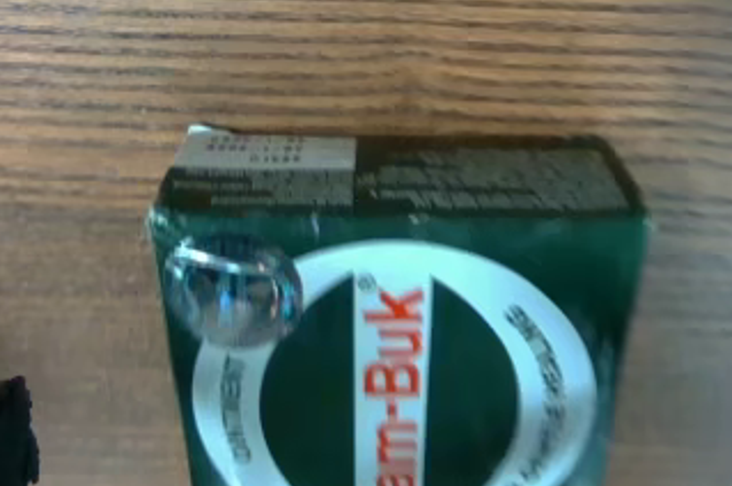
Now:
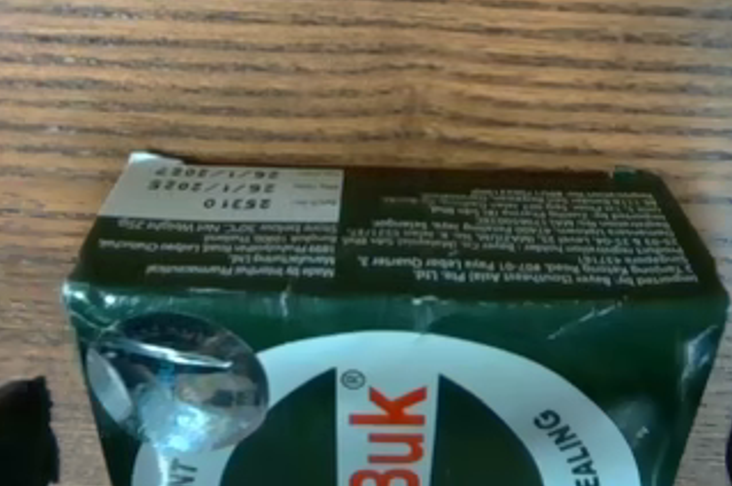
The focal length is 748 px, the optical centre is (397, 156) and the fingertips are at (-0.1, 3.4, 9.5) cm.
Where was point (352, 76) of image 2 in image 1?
[362, 62]
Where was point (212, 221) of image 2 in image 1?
[257, 169]
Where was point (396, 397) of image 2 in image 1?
[400, 297]
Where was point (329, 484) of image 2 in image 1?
[348, 376]
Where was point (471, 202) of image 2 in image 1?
[456, 157]
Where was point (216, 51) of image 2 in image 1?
[258, 43]
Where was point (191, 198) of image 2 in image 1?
[240, 155]
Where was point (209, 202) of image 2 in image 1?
[254, 158]
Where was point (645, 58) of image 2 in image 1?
[589, 44]
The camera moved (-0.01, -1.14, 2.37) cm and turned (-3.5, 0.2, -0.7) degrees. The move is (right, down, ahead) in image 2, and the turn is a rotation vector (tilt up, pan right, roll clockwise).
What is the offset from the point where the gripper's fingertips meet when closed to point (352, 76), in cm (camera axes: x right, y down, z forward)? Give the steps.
Same point in image 1: (362, 62)
Lens distortion: small
With the camera's turn undone = (362, 62) rotated by (3.5, -0.2, 0.7) degrees = (360, 15)
Shift in y = 15 - 76 = -61 px
Pixels from centre = 15 - 156 = -141 px
Depth = (focal length × move down - pixels from centre × move ahead) / shift = (748 × (-1.14) - (-141) × 2.37) / (-61) = (-852.72 - (-334.17)) / (-61) = -518.55 / (-61) = 8.5 cm
Right of the camera = (x - centre x) × depth / focal length = (352 - 397) × 8.5 / 748 = -0.5 cm
Down from the camera = (y - centre y) × depth / focal length = (76 - 156) × 8.5 / 748 = -0.9 cm
Offset = (right, down, depth) - fingertips = (-0.5, -0.9, 8.5) - (-0.1, 3.4, 9.5) = (-0.4, -4.3, -1.0) cm
Between the fingers? no
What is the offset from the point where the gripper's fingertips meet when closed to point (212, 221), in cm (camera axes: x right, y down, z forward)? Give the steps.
Same point in image 1: (257, 169)
Lens distortion: small
With the camera's turn undone = (257, 169) rotated by (3.5, -0.2, 0.7) degrees = (254, 122)
Shift in y = 122 - 221 = -99 px
Pixels from centre = 122 - 156 = -34 px
Depth = (focal length × move down - pixels from centre × move ahead) / shift = (748 × (-1.14) - (-34) × 2.37) / (-99) = (-852.72 - (-80.58)) / (-99) = -772.14 / (-99) = 7.8 cm
Right of the camera = (x - centre x) × depth / focal length = (212 - 397) × 7.8 / 748 = -1.9 cm
Down from the camera = (y - centre y) × depth / focal length = (221 - 156) × 7.8 / 748 = 0.7 cm
Offset = (right, down, depth) - fingertips = (-1.9, 0.7, 7.8) - (-0.1, 3.4, 9.5) = (-1.8, -2.7, -1.7) cm
Between the fingers? no
